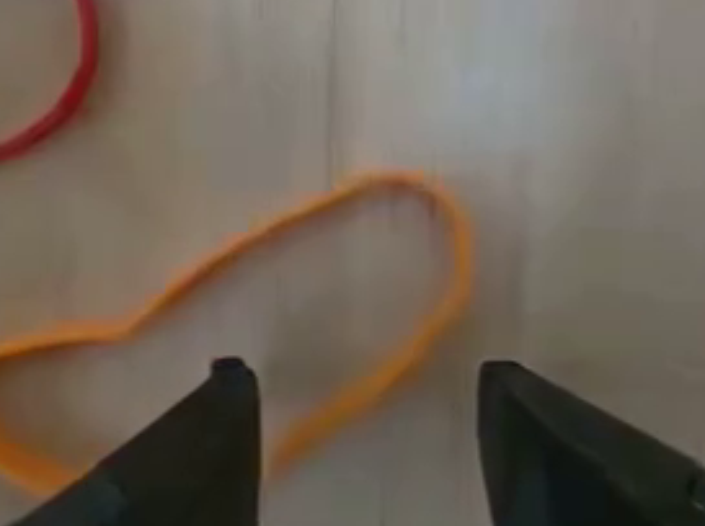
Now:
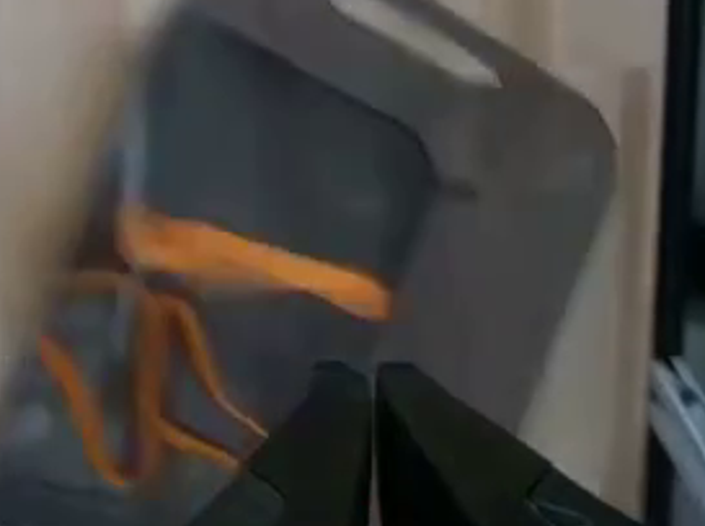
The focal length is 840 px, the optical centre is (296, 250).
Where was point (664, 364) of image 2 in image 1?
out of view
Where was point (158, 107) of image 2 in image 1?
out of view
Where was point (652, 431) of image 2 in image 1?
out of view
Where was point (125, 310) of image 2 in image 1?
out of view
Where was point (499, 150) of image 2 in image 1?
out of view
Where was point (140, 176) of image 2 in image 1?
out of view
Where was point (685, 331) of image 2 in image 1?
out of view
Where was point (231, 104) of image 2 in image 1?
out of view
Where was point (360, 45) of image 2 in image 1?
out of view
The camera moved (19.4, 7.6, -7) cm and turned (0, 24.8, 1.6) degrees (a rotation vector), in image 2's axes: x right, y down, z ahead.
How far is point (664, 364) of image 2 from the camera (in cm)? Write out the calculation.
In image 1: out of view, so can't triangulate
Estimated depth ≈ 37.5 cm
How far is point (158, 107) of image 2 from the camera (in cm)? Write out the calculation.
In image 1: out of view, so can't triangulate
Estimated depth ≈ 26.7 cm
